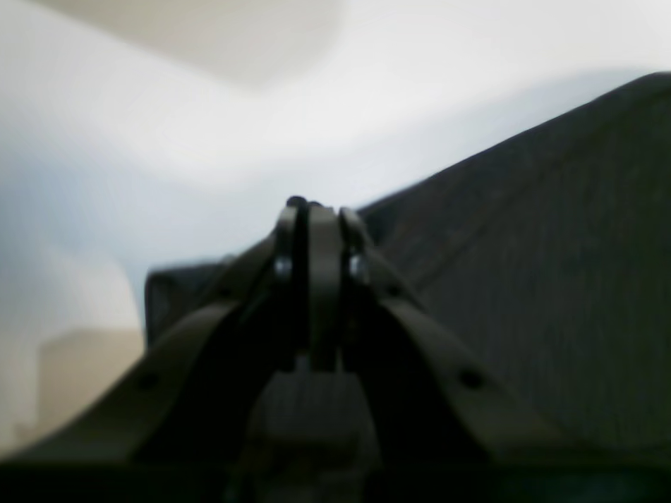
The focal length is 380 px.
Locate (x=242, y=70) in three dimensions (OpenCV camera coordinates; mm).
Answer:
(-47, -91, 191)

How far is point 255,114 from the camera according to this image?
0.628 ft

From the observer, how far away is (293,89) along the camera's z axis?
194mm

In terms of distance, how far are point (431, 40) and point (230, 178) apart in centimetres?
12.7

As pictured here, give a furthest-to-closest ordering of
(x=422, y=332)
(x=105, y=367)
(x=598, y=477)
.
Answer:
(x=105, y=367) → (x=422, y=332) → (x=598, y=477)

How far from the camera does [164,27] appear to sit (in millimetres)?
187

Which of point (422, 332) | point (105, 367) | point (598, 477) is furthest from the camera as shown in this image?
point (105, 367)

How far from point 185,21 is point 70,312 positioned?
0.503 ft

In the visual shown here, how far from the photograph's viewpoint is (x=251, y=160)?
0.19 metres

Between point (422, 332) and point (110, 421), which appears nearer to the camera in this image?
point (110, 421)

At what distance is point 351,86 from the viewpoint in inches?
7.80

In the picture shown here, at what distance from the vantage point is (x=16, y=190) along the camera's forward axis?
173 millimetres

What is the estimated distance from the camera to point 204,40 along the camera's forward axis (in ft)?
0.62

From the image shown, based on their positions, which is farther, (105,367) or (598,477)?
(105,367)

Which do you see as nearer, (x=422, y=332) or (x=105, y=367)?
(x=422, y=332)

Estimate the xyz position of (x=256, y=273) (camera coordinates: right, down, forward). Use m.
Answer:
(-0.019, 0.005, 0.092)

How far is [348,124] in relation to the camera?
7.75 inches

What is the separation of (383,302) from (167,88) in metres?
0.17

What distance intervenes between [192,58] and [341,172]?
94 millimetres

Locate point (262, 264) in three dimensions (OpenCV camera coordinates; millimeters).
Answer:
(-18, 3, 95)

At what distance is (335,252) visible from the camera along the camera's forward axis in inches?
3.91

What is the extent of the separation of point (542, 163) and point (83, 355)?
0.24 meters

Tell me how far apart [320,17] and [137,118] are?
0.348 feet
